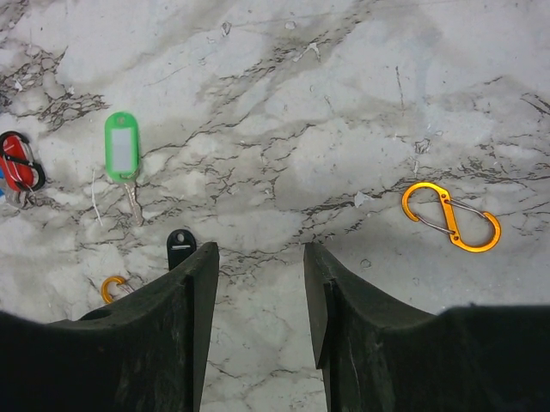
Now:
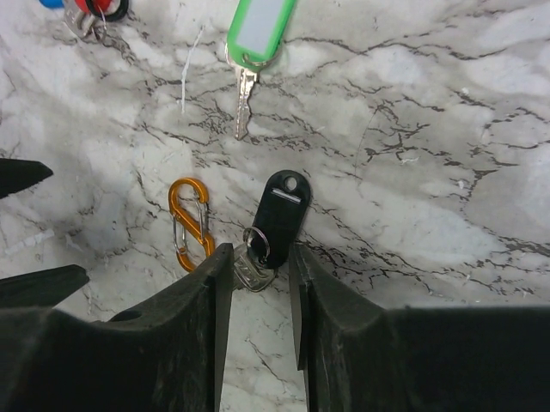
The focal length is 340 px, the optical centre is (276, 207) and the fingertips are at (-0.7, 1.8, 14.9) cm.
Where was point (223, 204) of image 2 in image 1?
[148, 272]
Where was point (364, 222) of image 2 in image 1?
[231, 240]
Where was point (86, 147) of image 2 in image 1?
[48, 278]
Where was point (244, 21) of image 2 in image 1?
[113, 157]
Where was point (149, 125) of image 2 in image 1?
[84, 243]
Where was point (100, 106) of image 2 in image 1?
[49, 246]
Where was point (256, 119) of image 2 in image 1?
[145, 209]
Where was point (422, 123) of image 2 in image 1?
[231, 168]
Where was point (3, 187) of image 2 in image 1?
out of view
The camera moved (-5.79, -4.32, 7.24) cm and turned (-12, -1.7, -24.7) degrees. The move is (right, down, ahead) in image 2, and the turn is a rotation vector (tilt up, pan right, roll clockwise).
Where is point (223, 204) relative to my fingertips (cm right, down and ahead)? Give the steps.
Match in image 1: (148, 272)
Lens distortion: small
Without the rotation = (148, 272) rotated by (12, 1.7, 24.7) degrees = (159, 146)
Parallax in x = 159 - 223 = -64 px
Pixels from centre = 159 - 276 = -117 px
Depth = (focal length × move right - pixels from centre × move ahead) / parallax = (340 × (-5.79) - (-117) × 7.24) / (-64) = (-1968.6 - (-847.08)) / (-64) = -1121.52 / (-64) = 17.5 cm
Right of the camera = (x - centre x) × depth / focal length = (223 - 276) × 17.5 / 340 = -2.7 cm
Down from the camera = (y - centre y) × depth / focal length = (204 - 207) × 17.5 / 340 = -0.2 cm
From the fingertips = (right, down, depth) - fingertips = (-2.7, -0.2, 17.5) - (-0.7, 1.8, 14.9) = (-2.0, -2.0, 2.6) cm
Between the fingers? no
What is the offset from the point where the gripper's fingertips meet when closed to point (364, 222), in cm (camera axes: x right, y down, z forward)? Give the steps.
Match in image 1: (231, 240)
Lens distortion: small
Without the rotation = (231, 240) rotated by (12, 1.7, 24.7) degrees = (246, 151)
Parallax in x = 246 - 364 = -118 px
Pixels from centre = 246 - 276 = -30 px
Depth = (focal length × move right - pixels from centre × move ahead) / parallax = (340 × (-5.79) - (-30) × 7.24) / (-118) = (-1968.6 - (-217.2)) / (-118) = -1751.4 / (-118) = 14.8 cm
Right of the camera = (x - centre x) × depth / focal length = (364 - 276) × 14.8 / 340 = 3.8 cm
Down from the camera = (y - centre y) × depth / focal length = (222 - 207) × 14.8 / 340 = 0.7 cm
From the fingertips = (right, down, depth) - fingertips = (3.8, 0.7, 14.8) - (-0.7, 1.8, 14.9) = (4.5, -1.1, -0.1) cm
Between the fingers? maybe
